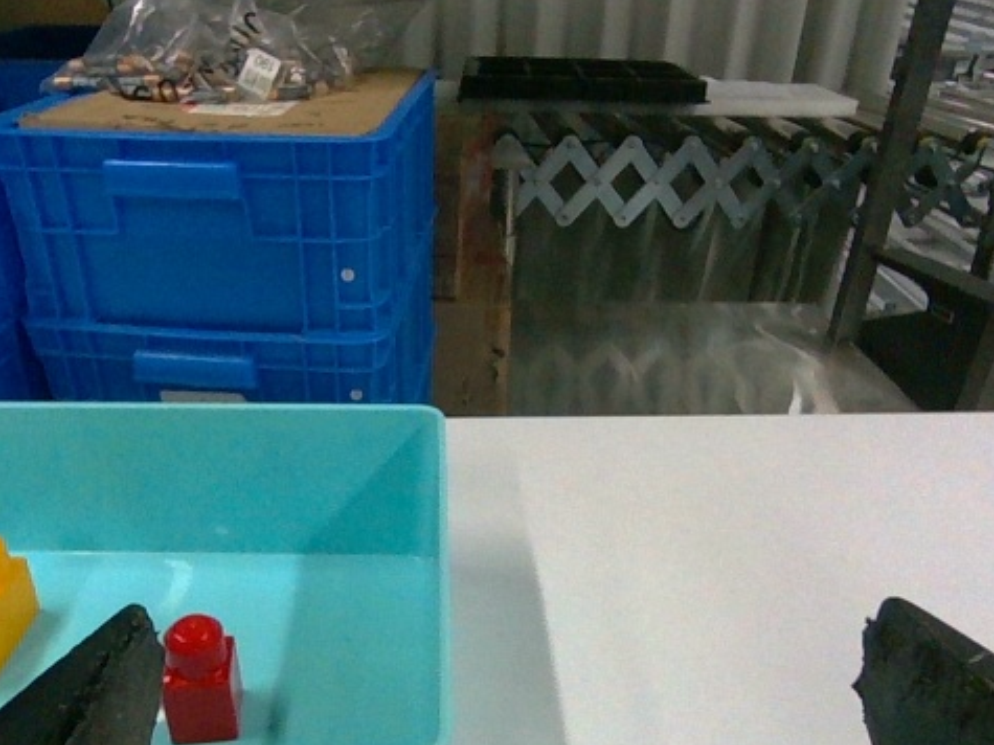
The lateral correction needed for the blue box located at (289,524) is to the left.
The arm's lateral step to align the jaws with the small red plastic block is 11.0 centimeters to the left.
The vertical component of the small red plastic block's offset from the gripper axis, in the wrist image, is 21.4 centimeters down.
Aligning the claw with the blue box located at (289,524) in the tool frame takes 9.4 centimeters to the left and 23.4 centimeters down.
